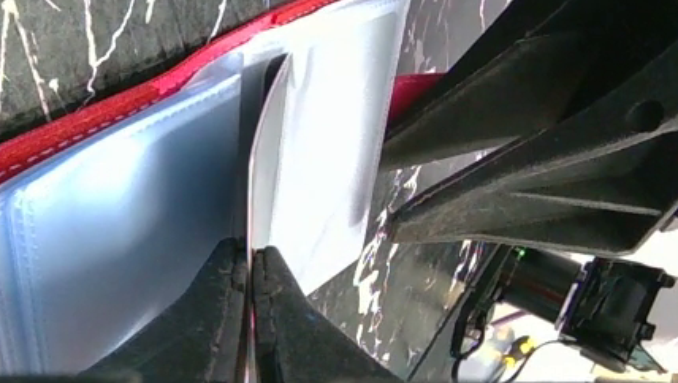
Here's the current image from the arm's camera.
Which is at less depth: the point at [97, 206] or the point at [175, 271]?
The point at [97, 206]

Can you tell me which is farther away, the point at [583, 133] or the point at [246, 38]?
The point at [583, 133]

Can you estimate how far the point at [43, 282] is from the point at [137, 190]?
2.5 cm

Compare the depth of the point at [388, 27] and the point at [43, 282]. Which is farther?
The point at [388, 27]

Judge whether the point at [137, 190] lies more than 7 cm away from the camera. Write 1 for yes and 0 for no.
1

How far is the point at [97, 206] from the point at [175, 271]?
3.6 cm

